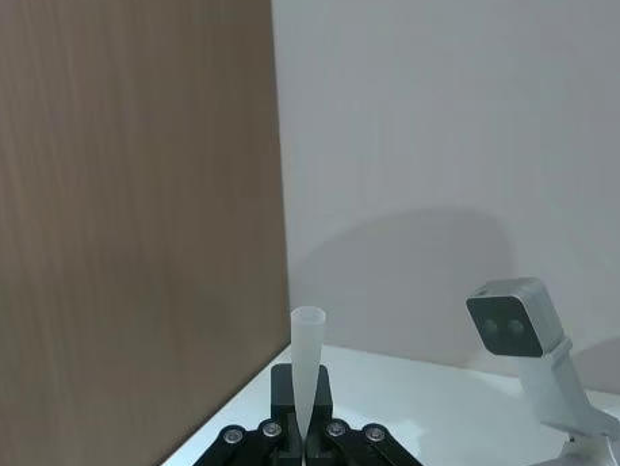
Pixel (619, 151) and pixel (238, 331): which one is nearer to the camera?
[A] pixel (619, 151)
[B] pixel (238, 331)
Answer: [A] pixel (619, 151)
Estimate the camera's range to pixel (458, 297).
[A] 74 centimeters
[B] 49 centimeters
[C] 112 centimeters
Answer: [A] 74 centimeters
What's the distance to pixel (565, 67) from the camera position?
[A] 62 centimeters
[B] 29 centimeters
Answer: [A] 62 centimeters
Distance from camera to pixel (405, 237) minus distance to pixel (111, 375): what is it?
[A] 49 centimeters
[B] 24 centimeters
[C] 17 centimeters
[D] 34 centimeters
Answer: [B] 24 centimeters
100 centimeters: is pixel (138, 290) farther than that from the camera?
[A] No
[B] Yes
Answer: [A] No
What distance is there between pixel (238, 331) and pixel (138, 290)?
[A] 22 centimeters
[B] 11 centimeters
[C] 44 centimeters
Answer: [A] 22 centimeters
